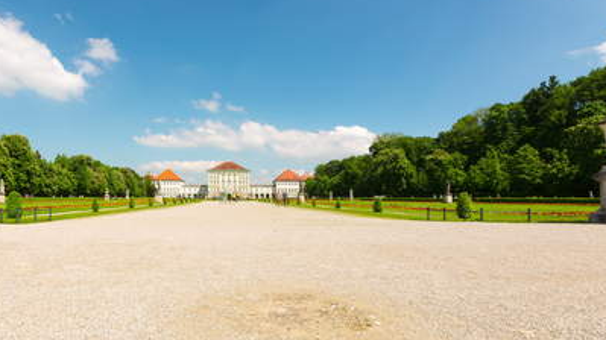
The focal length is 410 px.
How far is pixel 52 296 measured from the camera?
585 centimetres

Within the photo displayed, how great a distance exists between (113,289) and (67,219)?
20.3 metres

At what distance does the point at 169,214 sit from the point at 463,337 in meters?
30.3

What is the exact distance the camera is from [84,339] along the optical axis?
4.32 m

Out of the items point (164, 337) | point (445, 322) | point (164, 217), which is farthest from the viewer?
point (164, 217)

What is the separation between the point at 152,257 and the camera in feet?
32.0

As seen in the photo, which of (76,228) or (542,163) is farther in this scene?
(542,163)

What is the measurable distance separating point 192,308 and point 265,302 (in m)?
1.05

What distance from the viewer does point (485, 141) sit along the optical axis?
80.2m

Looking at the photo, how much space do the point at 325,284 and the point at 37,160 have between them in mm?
79487

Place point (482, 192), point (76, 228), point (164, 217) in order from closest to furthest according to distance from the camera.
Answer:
1. point (76, 228)
2. point (164, 217)
3. point (482, 192)

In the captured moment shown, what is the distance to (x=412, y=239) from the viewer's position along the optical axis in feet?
49.4

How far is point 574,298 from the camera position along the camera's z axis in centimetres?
711

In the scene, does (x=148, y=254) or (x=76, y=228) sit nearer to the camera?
(x=148, y=254)

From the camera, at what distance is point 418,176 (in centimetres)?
7651

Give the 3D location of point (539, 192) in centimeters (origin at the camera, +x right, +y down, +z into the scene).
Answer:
(2940, 255, 5881)

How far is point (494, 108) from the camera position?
8109 centimetres

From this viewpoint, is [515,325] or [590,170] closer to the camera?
[515,325]

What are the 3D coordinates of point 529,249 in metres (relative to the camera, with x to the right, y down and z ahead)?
(5.96, 2.11, 12.57)

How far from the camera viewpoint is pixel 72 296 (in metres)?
5.90

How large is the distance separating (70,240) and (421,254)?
1055 cm

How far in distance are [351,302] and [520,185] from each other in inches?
2316

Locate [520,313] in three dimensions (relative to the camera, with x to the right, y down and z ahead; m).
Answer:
(2.77, 1.86, 6.13)
